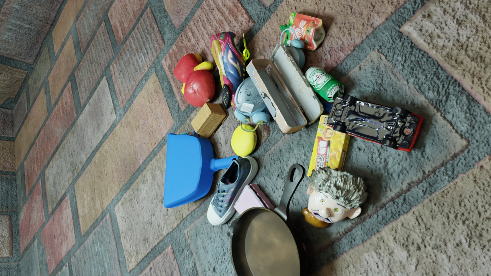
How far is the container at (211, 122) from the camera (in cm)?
111.6
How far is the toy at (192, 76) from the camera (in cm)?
117.6
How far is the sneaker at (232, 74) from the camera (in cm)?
104.8
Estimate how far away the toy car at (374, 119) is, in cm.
74.3
